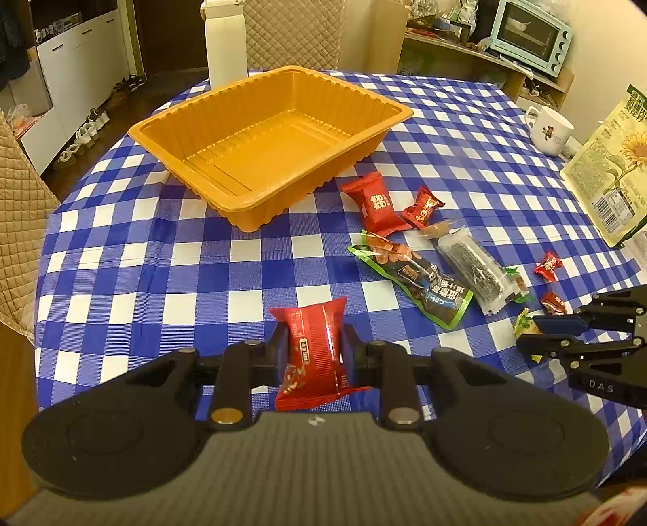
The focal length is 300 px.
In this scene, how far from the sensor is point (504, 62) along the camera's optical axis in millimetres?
834

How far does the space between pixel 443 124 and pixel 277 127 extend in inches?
11.25

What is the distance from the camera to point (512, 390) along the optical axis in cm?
6.1

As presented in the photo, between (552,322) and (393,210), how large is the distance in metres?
0.184

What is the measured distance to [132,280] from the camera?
0.231 meters

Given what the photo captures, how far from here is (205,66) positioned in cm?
236.0

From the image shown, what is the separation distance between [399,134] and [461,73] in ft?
4.213

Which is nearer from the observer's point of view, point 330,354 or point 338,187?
point 330,354

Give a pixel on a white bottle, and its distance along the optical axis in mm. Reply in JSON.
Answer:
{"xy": [226, 44], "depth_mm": 382}

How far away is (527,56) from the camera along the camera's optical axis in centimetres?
84.6

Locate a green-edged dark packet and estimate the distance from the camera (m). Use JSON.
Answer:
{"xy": [416, 283], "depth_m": 0.237}

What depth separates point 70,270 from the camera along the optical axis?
0.231 m

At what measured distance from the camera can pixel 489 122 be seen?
19.28 inches

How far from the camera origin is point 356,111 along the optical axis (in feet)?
1.210

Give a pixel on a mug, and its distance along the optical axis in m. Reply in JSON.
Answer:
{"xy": [550, 129], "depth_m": 0.418}

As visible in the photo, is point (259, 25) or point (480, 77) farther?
point (480, 77)

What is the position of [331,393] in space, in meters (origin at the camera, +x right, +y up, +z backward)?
(0.008, -0.067, -0.137)

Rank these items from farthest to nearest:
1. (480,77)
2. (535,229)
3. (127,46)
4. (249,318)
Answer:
(127,46) → (480,77) → (535,229) → (249,318)

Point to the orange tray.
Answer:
(259,212)

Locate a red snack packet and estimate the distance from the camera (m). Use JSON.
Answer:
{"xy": [313, 348], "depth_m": 0.141}

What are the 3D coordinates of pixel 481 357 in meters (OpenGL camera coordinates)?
(0.138, -0.084, -0.215)

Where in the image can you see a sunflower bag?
[614, 170]

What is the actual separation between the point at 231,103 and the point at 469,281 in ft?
1.146
